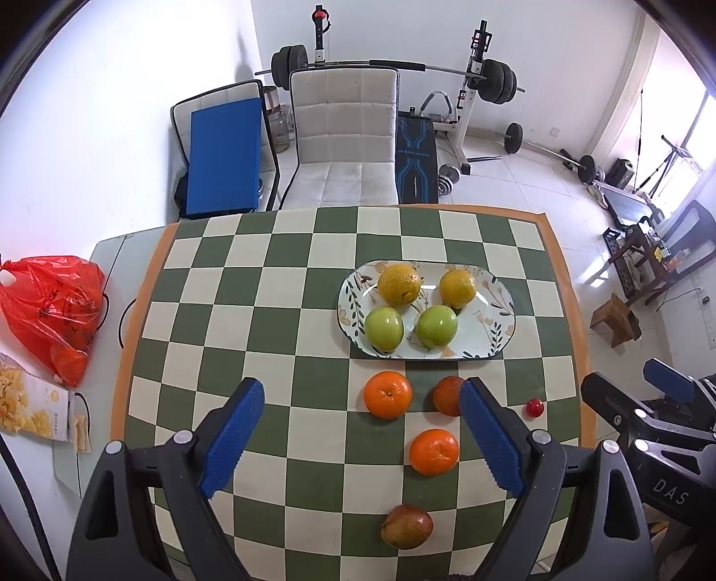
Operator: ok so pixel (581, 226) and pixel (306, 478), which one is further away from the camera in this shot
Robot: pixel (581, 226)
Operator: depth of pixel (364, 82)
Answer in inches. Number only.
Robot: 29.4
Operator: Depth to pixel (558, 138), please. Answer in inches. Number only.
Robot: 68.2
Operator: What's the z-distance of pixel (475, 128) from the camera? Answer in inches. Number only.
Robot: 73.7
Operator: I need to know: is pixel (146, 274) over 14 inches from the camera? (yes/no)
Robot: yes
